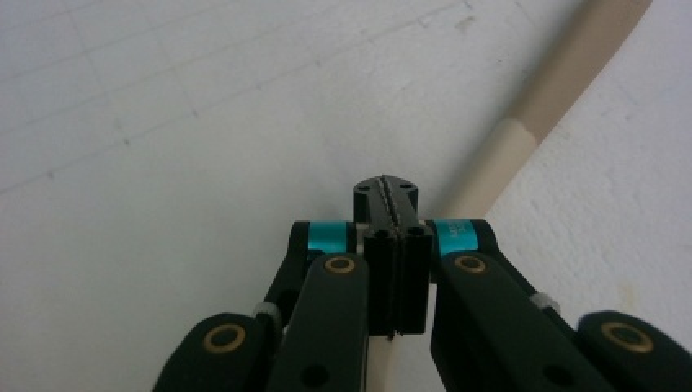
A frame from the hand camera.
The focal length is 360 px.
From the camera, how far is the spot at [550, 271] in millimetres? Estimated at 116 mm.
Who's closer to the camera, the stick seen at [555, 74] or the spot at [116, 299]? The spot at [116, 299] is nearer the lens.
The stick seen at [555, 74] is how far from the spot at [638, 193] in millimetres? About 55 mm, straight-line.
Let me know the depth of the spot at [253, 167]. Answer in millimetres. Estimated at 118 mm.
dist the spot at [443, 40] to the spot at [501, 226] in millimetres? My estimate is 77 mm.
